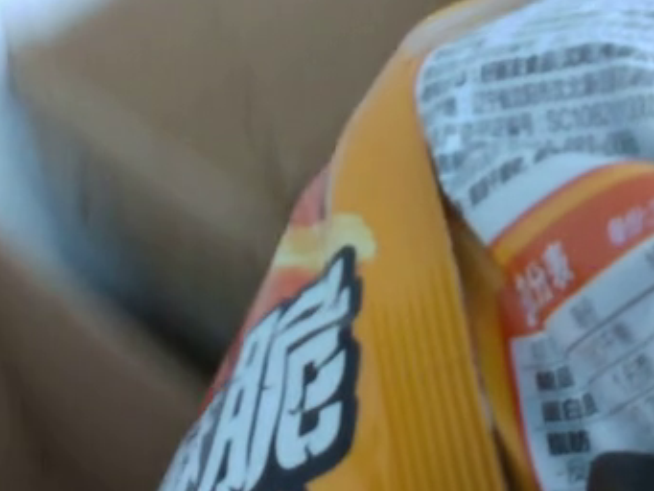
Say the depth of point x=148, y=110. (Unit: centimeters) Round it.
45
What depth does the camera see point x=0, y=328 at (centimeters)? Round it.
43
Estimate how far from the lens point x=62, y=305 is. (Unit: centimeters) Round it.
38
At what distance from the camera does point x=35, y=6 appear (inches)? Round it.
17
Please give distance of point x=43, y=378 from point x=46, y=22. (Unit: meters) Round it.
0.13
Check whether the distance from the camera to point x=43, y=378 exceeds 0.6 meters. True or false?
False.
